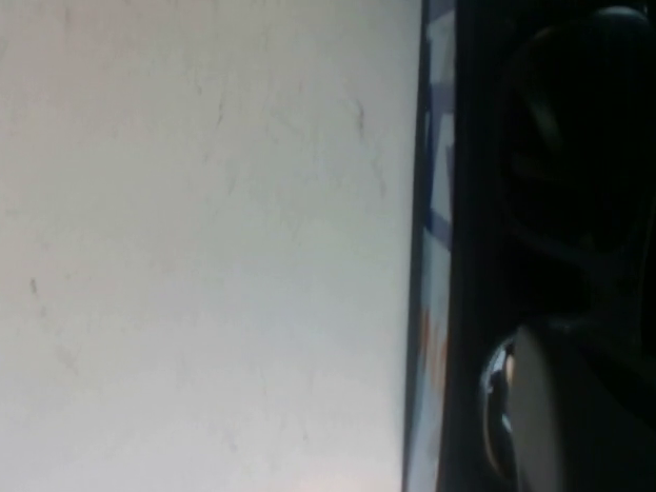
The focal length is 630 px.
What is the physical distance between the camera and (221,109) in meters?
0.19

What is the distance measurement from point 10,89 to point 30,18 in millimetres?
21

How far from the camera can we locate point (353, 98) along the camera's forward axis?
7.38 inches

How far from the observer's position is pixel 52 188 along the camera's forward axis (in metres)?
0.19

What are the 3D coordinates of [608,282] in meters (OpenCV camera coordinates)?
(0.075, 0.010, 0.173)

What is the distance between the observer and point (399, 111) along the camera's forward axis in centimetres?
18.9

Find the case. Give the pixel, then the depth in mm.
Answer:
[436, 201], 181 mm

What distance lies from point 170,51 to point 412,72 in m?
0.07

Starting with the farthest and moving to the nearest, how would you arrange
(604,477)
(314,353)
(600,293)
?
1. (314,353)
2. (600,293)
3. (604,477)

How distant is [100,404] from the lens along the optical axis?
8.04 inches

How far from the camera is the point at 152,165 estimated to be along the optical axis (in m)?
0.19

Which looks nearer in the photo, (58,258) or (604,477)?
(604,477)

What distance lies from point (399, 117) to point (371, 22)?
0.03 metres

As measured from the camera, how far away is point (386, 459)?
213mm

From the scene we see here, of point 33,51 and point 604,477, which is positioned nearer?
point 604,477

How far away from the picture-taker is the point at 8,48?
0.18 m

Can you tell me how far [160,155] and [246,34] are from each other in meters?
0.04

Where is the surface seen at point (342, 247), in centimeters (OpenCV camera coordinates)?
(0.5, 0.0, 19.7)
